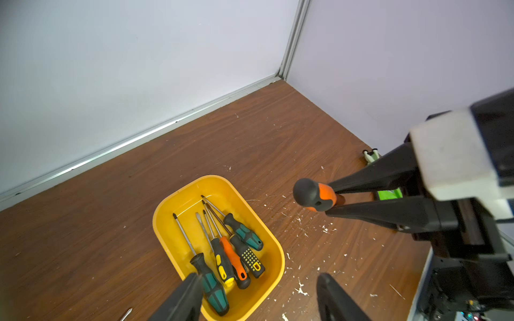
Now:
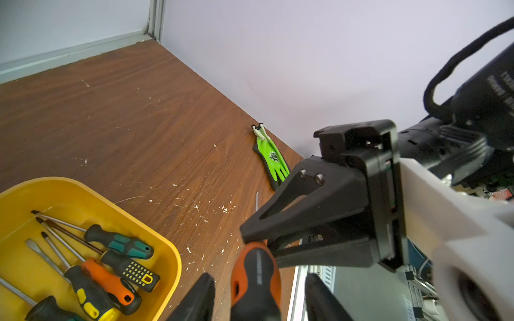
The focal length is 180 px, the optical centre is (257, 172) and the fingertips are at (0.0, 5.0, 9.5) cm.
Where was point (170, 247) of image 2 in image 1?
[278, 247]
